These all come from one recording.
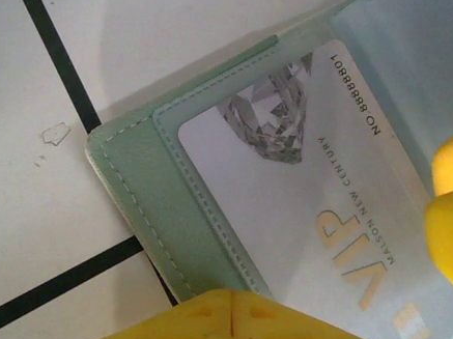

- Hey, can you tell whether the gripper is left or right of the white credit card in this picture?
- left
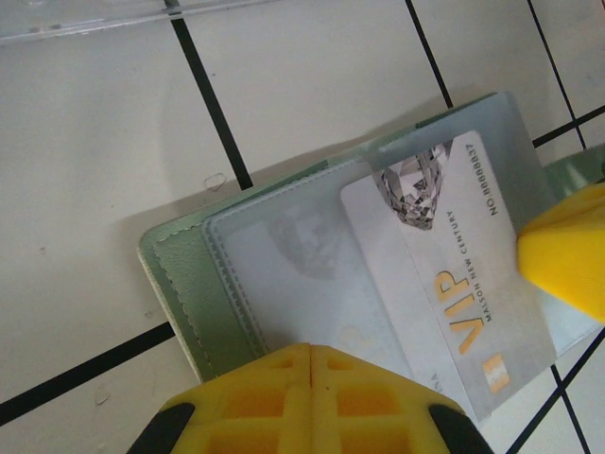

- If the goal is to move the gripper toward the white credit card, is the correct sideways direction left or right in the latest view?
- right
